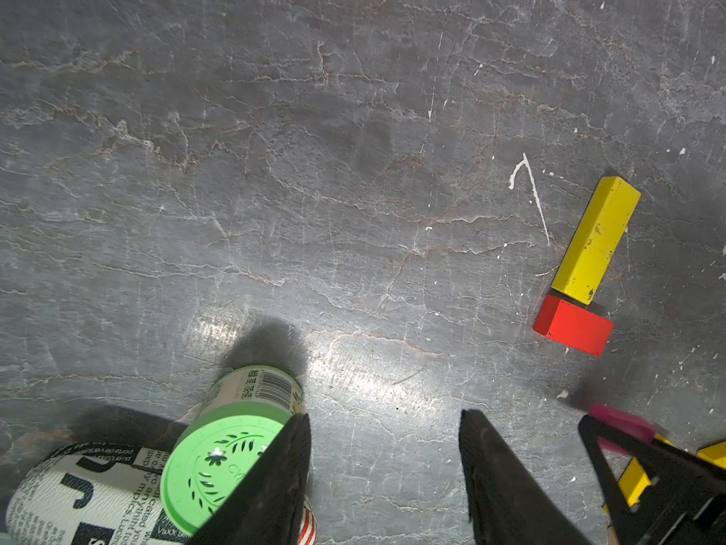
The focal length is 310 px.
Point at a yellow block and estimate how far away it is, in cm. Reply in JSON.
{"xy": [609, 209], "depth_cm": 22.5}
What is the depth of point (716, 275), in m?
0.288
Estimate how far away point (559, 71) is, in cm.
21.2
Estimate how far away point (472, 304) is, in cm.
22.5
